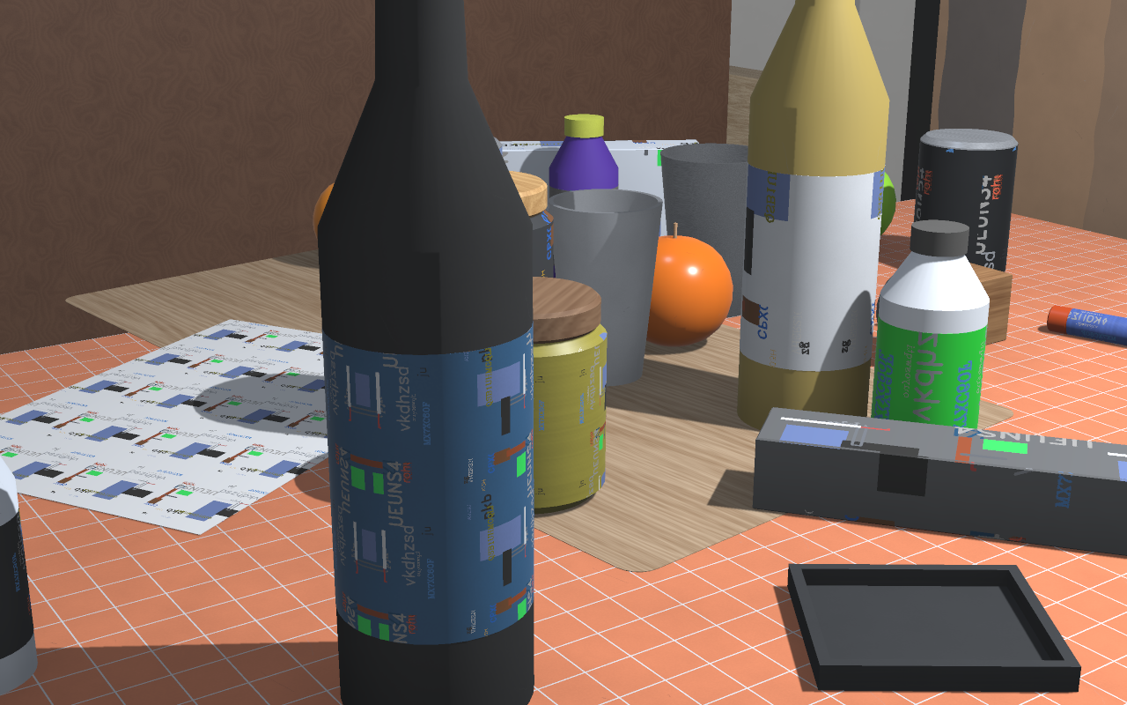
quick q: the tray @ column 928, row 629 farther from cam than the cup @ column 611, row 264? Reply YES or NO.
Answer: NO
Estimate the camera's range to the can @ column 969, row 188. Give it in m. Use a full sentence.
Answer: The distance between the camera and the can @ column 969, row 188 comes out to 1.126 metres.
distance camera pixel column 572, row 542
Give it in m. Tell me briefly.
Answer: The depth at pixel column 572, row 542 is 0.704 metres.
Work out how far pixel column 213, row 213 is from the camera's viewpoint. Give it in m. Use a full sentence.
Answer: From where the picture was taken, pixel column 213, row 213 is about 1.394 metres away.
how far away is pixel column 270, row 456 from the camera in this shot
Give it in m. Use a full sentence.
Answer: Pixel column 270, row 456 has a depth from the camera of 0.805 metres.
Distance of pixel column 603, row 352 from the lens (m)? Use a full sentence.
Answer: In this image, the depth of pixel column 603, row 352 is roughly 0.730 metres.
